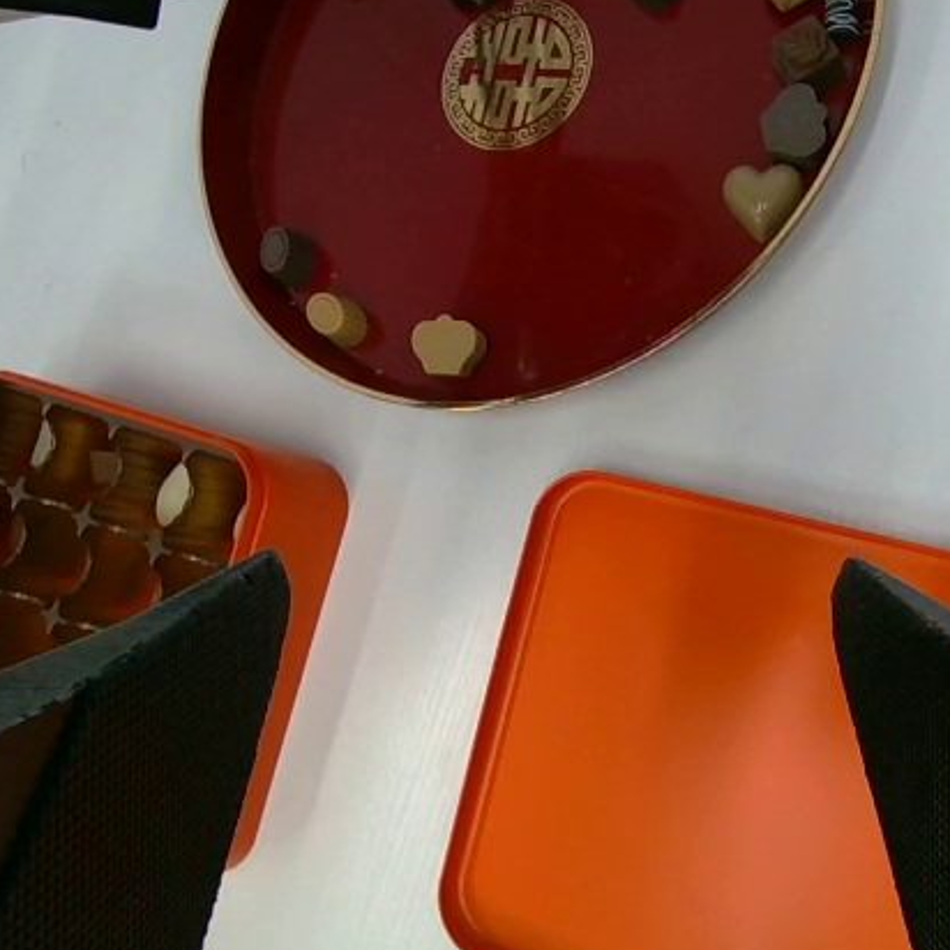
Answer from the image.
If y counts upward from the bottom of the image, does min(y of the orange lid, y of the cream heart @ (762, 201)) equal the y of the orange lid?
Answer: Yes.
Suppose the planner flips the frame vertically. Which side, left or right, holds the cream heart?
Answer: Right.
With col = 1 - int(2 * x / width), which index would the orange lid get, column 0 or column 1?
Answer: Column 0.
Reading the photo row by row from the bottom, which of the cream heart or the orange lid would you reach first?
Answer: The orange lid.
